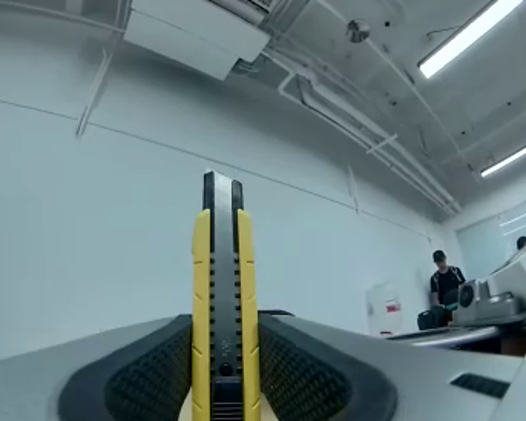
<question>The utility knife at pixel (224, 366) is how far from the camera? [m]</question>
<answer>0.087</answer>
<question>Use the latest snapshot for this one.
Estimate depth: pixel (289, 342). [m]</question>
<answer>0.079</answer>
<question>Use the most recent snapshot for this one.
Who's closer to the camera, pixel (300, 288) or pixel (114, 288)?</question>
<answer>pixel (114, 288)</answer>
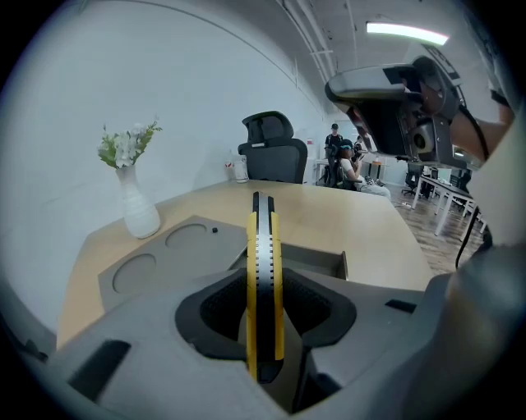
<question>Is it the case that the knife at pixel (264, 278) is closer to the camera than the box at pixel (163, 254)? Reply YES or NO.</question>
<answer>YES.</answer>
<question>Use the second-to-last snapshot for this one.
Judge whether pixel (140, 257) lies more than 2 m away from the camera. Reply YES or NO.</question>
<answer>NO.</answer>
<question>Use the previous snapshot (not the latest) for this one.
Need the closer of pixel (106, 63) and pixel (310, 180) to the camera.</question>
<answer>pixel (106, 63)</answer>
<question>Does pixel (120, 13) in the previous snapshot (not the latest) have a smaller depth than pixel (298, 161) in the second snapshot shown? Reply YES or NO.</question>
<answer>NO.</answer>
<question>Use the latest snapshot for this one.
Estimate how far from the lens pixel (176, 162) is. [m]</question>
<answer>0.605</answer>
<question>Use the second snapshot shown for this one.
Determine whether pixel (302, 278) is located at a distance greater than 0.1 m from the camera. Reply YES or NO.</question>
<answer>NO.</answer>
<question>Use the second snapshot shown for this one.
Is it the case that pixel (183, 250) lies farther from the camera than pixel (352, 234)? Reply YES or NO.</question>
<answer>NO.</answer>
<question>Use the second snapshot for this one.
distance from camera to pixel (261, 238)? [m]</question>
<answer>0.103</answer>
